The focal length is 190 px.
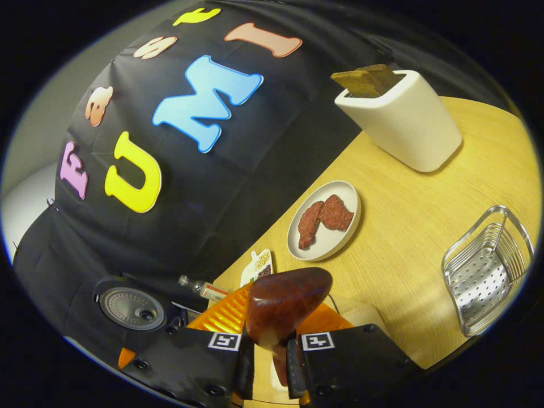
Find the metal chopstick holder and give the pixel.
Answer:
[487, 272]

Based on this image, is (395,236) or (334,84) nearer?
(395,236)

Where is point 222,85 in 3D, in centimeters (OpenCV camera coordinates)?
(-16.2, -45.1, 46.4)

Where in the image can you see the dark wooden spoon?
(285,303)

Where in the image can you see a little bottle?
[200,289]

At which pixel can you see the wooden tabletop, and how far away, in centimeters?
[416,226], 20.5 centimeters

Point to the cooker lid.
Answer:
(132, 309)

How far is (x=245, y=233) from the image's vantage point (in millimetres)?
699

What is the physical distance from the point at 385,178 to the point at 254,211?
18.20 inches

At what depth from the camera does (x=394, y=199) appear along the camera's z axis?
0.276 metres

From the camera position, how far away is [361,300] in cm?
20.9

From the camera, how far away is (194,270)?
0.759 meters

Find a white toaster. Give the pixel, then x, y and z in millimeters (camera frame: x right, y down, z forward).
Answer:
[399, 122], at (156, -115, 159)

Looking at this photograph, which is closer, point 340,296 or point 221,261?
point 340,296

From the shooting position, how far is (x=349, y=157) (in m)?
0.508

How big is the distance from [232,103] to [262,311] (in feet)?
2.022

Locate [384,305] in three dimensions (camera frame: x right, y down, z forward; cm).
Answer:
(15.3, 15.4, 17.3)

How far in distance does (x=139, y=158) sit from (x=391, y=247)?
2.616ft

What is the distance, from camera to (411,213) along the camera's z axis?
0.225 metres

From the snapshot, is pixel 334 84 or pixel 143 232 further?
pixel 143 232

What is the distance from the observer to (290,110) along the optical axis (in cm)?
51.6

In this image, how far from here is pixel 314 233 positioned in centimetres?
39.9

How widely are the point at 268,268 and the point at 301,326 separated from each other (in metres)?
0.407
